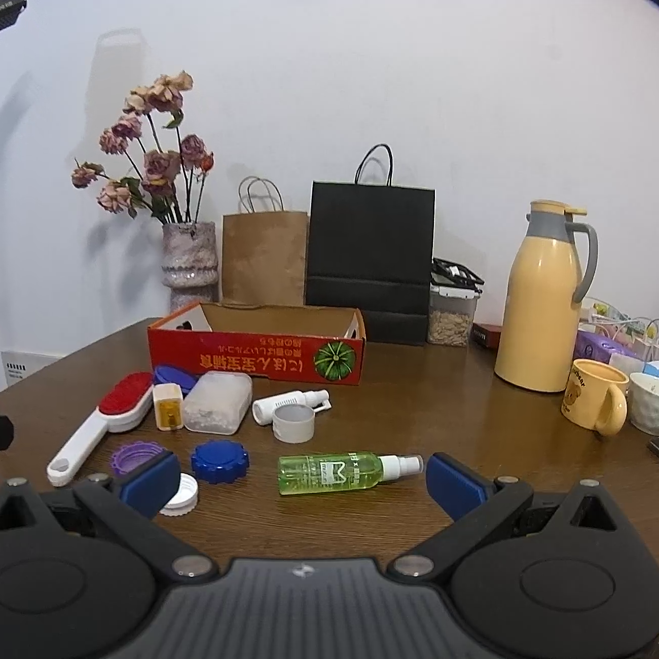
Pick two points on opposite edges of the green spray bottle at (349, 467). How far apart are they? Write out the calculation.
Actual size ≈ 3.2 cm
Edges: (349, 452), (351, 489)
Size in pixels = √((351 - 349)² + (489 - 452)²) = 37 px
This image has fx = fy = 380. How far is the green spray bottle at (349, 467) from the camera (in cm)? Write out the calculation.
Depth = focal length × actual size / size in pixels = 380 × 3.2 / 37 = 32.9 cm
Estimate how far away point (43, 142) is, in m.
0.851
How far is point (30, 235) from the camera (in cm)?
96.5
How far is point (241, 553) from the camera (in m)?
0.248
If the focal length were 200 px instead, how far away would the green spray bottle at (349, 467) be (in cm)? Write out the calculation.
Depth = focal length × actual size / size in pixels = 200 × 3.2 / 37 = 17.3 cm
